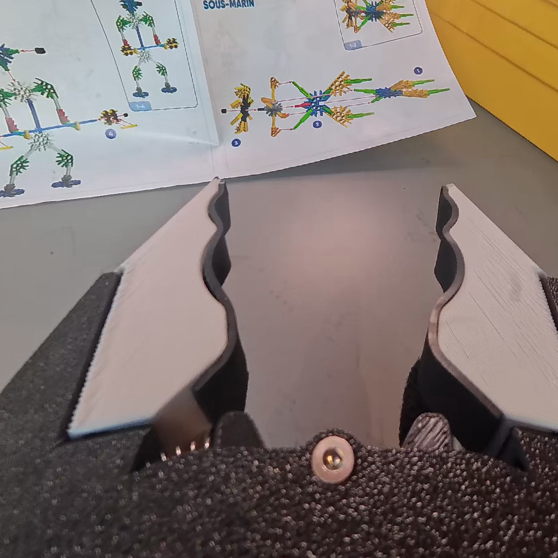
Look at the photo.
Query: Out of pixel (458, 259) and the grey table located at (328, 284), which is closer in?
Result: pixel (458, 259)
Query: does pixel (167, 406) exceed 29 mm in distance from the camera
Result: yes
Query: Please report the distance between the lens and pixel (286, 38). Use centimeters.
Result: 26 cm
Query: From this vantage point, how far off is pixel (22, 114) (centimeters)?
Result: 26 cm
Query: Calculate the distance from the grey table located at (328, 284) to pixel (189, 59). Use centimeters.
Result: 17 cm
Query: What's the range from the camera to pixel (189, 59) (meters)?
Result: 0.24 m
